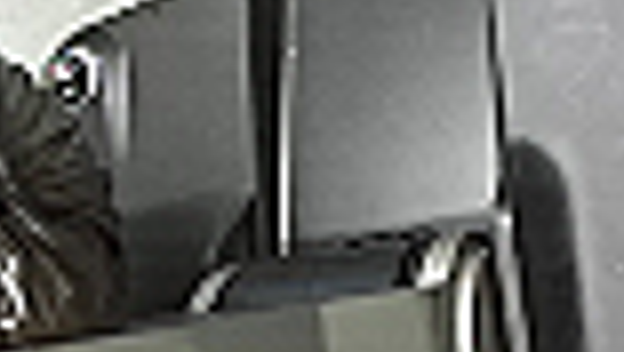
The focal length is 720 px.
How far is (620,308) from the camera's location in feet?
1.189

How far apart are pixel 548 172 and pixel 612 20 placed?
0.094 meters

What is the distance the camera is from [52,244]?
0.391m

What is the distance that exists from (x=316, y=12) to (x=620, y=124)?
282mm

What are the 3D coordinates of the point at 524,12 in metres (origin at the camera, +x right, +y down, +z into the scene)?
(0.128, -0.100, 0.433)

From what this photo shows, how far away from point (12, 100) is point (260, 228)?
0.624ft

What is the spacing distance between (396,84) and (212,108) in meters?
0.145

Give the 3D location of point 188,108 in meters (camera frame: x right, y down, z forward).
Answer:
(-0.092, -0.051, 0.589)

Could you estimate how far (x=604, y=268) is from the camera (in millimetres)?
370

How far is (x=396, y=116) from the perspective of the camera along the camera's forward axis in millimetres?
516

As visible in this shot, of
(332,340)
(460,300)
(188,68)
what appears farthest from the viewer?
(188,68)

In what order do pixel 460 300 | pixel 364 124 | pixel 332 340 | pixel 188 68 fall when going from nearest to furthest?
1. pixel 332 340
2. pixel 460 300
3. pixel 364 124
4. pixel 188 68

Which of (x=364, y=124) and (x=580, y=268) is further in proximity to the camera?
(x=364, y=124)

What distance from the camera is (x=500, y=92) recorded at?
43.6cm

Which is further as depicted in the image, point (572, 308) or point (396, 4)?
point (396, 4)

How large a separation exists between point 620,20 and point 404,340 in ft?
0.741

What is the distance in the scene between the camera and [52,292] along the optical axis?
0.385 m

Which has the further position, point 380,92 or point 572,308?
point 380,92

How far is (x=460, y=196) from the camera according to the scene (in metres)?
0.458

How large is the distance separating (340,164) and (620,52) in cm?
21.6

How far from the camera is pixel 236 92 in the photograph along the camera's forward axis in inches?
22.26

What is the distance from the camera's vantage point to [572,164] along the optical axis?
1.287 ft

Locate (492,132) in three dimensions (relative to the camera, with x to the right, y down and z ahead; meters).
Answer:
(0.116, -0.029, 0.458)
